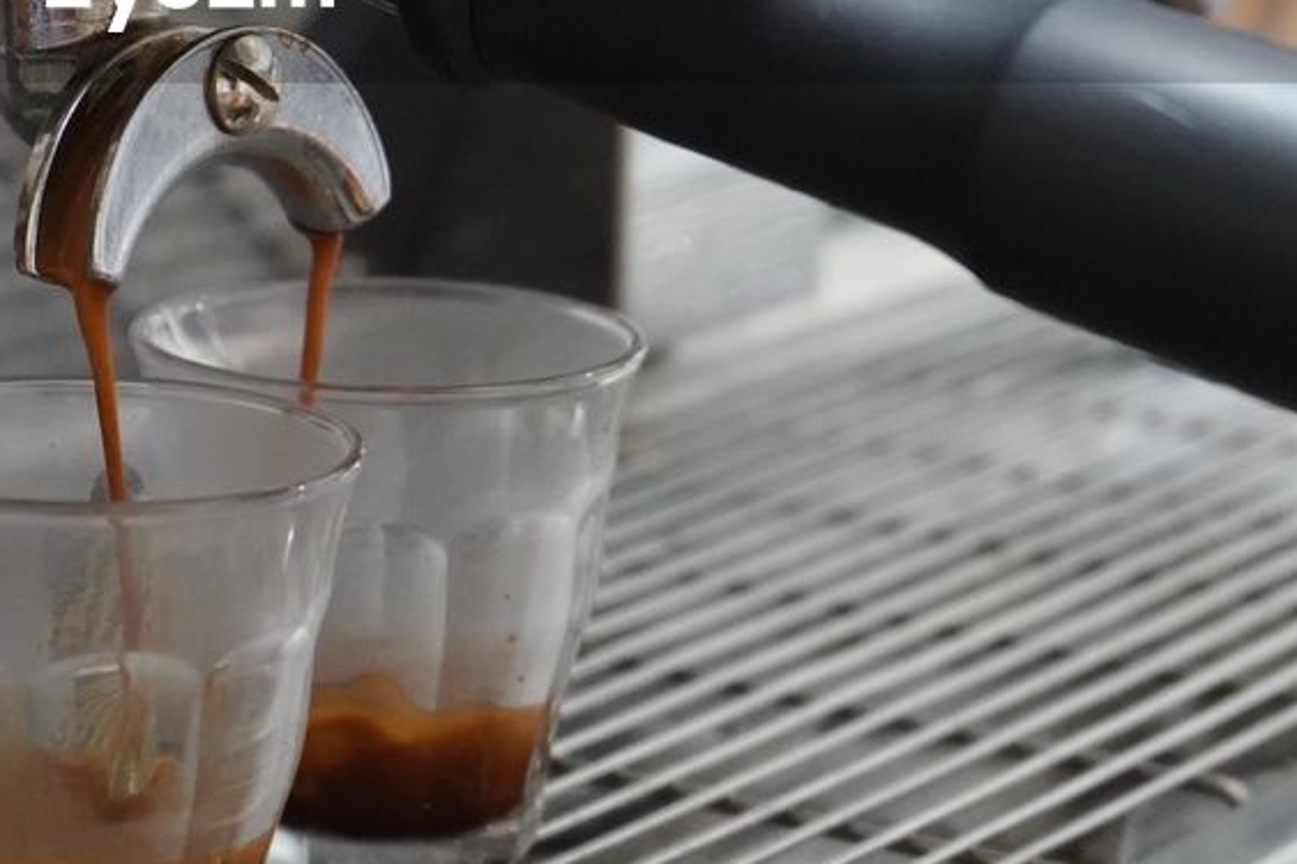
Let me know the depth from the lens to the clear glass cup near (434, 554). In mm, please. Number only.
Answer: 624
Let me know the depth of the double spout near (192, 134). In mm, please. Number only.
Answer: 582
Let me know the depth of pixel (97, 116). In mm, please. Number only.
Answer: 577
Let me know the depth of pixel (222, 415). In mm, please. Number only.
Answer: 602
